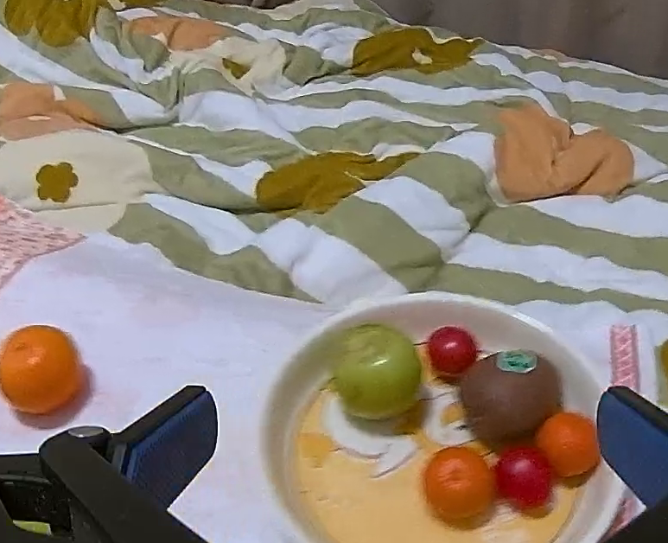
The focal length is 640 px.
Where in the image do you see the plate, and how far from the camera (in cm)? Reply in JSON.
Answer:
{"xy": [299, 376], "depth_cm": 37.4}

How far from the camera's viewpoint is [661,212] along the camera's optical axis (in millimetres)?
801

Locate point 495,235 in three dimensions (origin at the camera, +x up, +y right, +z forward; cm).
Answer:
(4.6, 20.7, 81.1)

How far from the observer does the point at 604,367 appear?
40.3 cm

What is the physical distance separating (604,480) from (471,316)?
0.135 meters

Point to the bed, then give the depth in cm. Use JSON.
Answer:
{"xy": [394, 194], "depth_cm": 77.5}

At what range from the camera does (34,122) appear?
971mm

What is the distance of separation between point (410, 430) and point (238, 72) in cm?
90.7

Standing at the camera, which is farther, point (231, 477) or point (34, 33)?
point (34, 33)

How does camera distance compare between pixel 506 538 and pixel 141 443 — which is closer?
pixel 141 443

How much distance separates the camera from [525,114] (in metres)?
0.925

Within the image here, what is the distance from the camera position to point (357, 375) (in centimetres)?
34.5

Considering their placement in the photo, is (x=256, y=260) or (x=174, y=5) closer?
(x=256, y=260)

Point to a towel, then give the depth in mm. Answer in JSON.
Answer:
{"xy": [187, 316], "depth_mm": 444}

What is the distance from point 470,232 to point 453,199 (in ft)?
0.165

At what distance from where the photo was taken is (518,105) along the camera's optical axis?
967mm

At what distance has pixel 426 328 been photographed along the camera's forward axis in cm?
40.3

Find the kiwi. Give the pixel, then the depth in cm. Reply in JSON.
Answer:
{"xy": [511, 395], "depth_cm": 33.3}

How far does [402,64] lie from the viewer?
116.2 centimetres

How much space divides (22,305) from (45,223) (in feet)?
0.472

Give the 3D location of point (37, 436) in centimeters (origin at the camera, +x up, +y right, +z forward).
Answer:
(-10.4, -18.8, 36.7)
